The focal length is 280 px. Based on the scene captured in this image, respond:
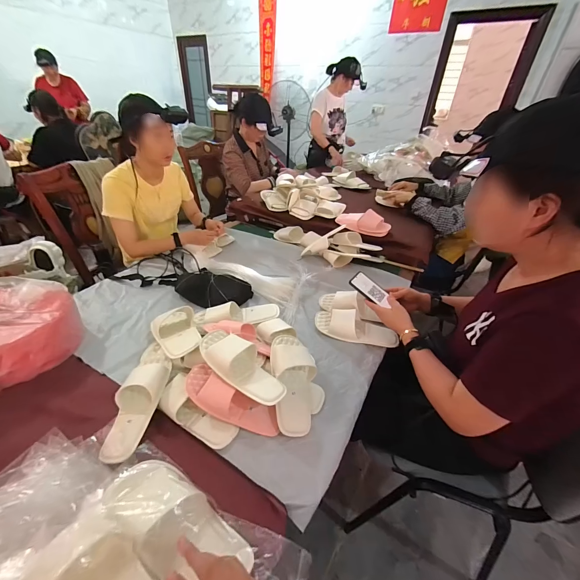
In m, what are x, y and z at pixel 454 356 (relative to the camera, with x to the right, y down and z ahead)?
(0.366, 0.148, 0.622)

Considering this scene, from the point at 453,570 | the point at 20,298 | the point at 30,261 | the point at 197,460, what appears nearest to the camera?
the point at 197,460

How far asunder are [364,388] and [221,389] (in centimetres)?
34.2

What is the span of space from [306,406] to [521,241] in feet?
1.741

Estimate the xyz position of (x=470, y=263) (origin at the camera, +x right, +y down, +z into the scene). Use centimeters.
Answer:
(84.1, -12.5, 130.3)

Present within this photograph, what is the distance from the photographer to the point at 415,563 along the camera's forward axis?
86.5cm

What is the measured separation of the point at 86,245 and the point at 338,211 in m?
1.164

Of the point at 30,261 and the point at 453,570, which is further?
the point at 30,261

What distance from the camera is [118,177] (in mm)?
1028

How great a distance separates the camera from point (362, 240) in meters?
1.138

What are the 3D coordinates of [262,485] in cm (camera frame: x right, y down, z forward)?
(-5.1, 36.1, 51.9)

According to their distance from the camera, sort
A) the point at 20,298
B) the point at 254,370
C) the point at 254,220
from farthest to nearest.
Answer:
the point at 254,220, the point at 20,298, the point at 254,370

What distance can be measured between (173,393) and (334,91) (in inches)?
83.00

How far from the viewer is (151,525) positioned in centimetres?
40.7

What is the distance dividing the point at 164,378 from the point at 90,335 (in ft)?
1.049

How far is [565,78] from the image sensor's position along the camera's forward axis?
163.9 cm

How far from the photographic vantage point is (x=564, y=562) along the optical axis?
86.8 cm

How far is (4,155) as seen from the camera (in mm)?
1718

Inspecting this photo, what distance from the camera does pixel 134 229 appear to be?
108.3cm

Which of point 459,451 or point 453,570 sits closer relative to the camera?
point 459,451

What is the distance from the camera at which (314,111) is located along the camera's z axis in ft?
6.413

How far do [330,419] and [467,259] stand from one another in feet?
3.598
